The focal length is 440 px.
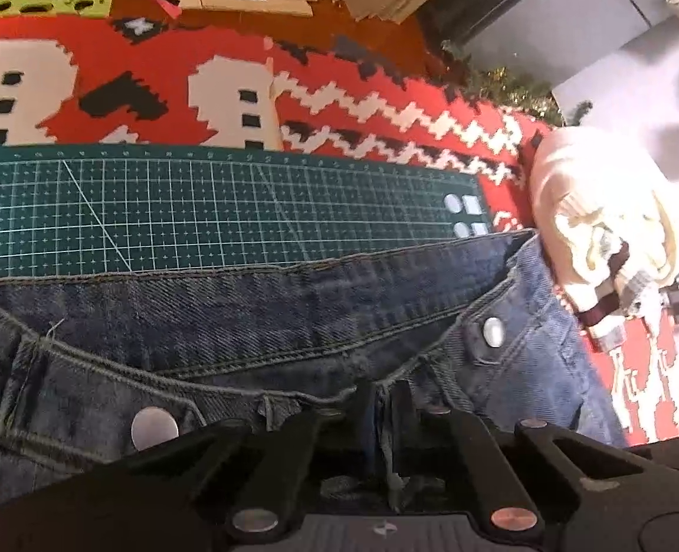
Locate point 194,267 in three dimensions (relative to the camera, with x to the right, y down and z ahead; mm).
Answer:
(-60, -4, 174)

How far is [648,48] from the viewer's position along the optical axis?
3.810 ft

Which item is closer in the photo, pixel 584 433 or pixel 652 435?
pixel 584 433

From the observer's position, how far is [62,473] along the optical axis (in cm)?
11.2

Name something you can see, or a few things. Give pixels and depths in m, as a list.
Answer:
- red patterned blanket [91, 73]: 0.176 m
- green cutting mat [209, 208]: 0.187 m

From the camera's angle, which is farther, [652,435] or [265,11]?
[265,11]

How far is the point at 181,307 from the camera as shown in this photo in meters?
0.16

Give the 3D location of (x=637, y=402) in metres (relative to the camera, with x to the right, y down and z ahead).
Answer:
(0.284, 0.122, 0.339)

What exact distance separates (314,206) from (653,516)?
0.20 meters

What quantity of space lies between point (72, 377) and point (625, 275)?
35.4cm

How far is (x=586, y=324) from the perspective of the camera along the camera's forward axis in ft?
1.03

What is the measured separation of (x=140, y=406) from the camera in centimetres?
13.4

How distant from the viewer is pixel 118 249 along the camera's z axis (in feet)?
0.52

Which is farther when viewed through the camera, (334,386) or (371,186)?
(371,186)

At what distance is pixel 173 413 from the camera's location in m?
0.14

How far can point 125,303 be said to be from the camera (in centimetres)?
14.9

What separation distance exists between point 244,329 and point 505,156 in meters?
0.27

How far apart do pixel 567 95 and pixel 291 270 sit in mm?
1777
